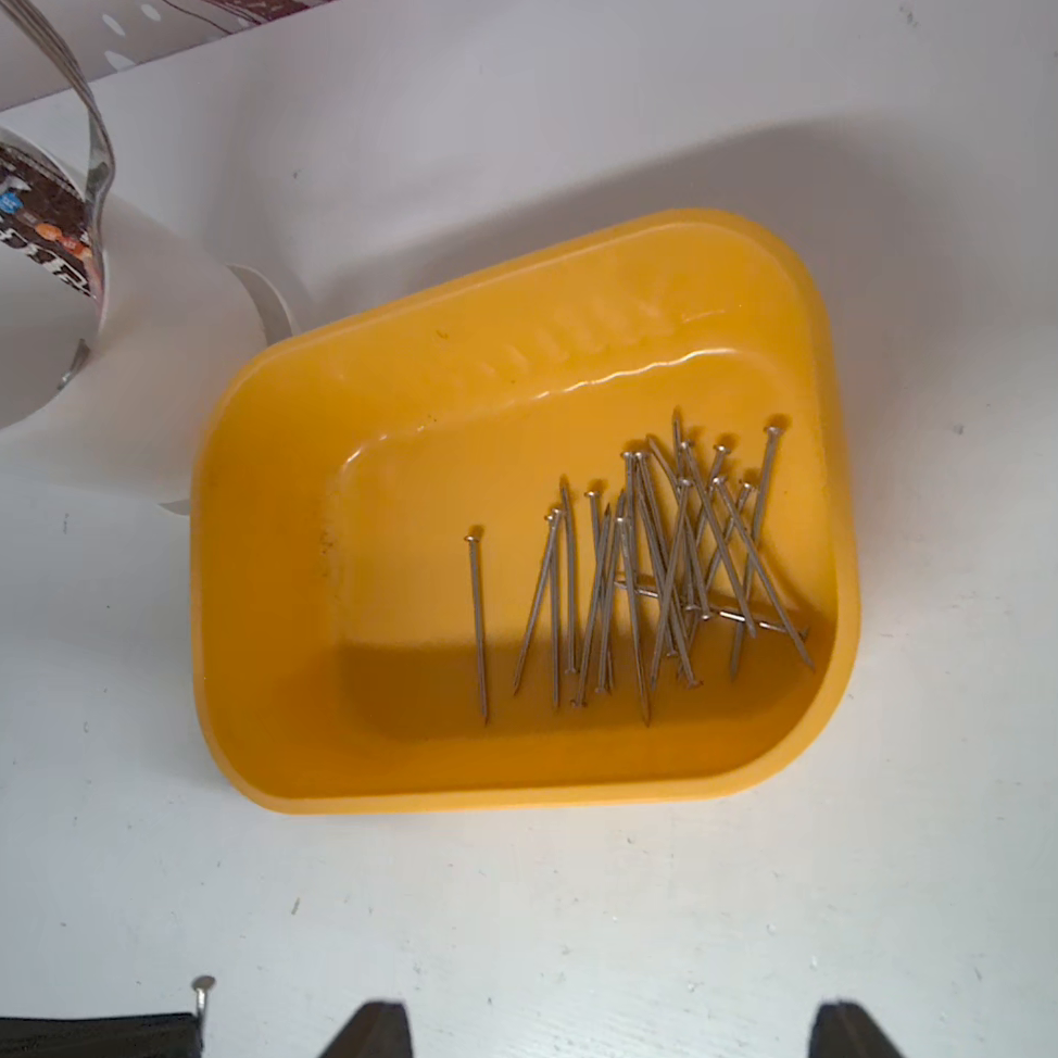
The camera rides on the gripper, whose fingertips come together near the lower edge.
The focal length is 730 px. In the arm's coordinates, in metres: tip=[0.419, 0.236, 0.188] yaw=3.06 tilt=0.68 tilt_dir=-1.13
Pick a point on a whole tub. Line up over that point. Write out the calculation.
Whole tub: at (286, 545)
Where the gripper would land: (793, 833)
Gap right in the image ≈ -0.209 m
Gap up in the image ≈ 0.104 m
Image right, in the arm's axes = (cos(yaw), sin(yaw)) = (cos(3.06), sin(3.06)) = (-0.997, 0.082)
Image up, in the arm's axes = (-sin(yaw), cos(yaw)) = (-0.082, -0.997)
Move = gap right × image right + gap up × image up = -0.209 × (-0.997, 0.082) + 0.104 × (-0.082, -0.997) = (0.200, -0.121) m
Goal = tip + move = (0.419, 0.236) + (0.200, -0.121) = (0.619, 0.115) m
Length of the move = √(0.200² + (-0.121)²) = 0.234 m
Lined up to begin with (within 0.02 m)? 0.234 ≥ 0.02, so no
